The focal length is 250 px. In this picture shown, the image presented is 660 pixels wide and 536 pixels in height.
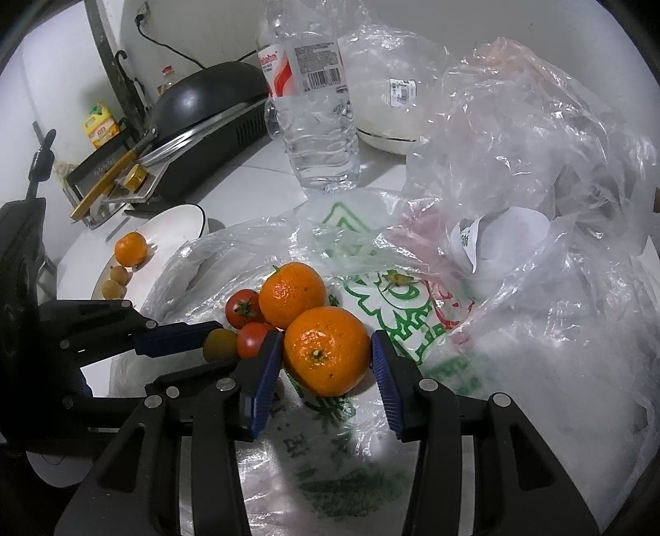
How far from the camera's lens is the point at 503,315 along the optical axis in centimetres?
10.0

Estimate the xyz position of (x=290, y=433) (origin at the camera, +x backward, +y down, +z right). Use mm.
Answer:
(-115, 88, -20)

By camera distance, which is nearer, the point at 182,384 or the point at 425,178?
the point at 182,384

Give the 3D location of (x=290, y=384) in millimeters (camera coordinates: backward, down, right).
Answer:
(-135, 66, -21)

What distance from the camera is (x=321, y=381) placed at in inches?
4.02

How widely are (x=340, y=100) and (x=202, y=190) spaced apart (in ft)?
0.892

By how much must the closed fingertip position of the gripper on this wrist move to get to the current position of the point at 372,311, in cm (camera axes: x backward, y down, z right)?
(-2.5, -1.1, 2.7)

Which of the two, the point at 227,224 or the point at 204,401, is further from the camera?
the point at 227,224

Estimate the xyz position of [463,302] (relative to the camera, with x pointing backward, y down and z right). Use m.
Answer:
(-0.120, 0.017, 0.072)

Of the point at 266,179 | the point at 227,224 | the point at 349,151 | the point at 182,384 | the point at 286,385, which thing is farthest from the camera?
the point at 266,179

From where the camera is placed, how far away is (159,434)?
0.162ft

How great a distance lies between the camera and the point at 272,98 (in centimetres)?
17.9

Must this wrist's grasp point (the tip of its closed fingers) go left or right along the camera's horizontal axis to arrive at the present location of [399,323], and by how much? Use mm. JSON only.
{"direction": "right", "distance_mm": 42}

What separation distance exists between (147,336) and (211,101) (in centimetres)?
41.5

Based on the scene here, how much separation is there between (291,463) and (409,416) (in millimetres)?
81

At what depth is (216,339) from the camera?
0.141m

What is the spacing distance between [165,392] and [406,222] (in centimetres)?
15.5

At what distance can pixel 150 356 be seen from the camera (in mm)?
122

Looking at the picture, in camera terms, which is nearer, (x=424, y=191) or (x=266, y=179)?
(x=424, y=191)

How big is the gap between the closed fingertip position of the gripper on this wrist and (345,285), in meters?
0.050

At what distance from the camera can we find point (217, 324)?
15.2 cm

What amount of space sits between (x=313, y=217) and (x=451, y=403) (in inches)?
5.74

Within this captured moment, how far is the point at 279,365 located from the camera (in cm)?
10.6

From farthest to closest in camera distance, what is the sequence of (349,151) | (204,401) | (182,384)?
1. (349,151)
2. (182,384)
3. (204,401)

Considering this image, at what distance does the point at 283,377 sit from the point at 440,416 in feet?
0.329

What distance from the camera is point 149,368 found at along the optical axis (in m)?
0.155

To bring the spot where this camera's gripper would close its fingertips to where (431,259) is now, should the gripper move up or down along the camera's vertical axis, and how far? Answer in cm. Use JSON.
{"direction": "up", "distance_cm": 4.2}
